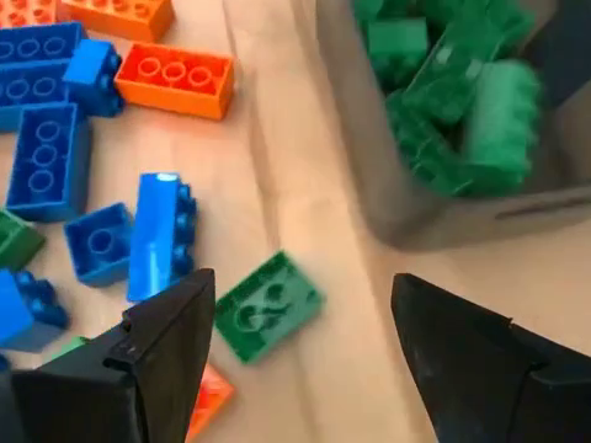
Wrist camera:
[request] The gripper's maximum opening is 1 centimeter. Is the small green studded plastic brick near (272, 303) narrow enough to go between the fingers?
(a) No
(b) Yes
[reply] a
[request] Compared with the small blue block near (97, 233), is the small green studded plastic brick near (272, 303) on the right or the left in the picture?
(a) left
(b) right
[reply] b
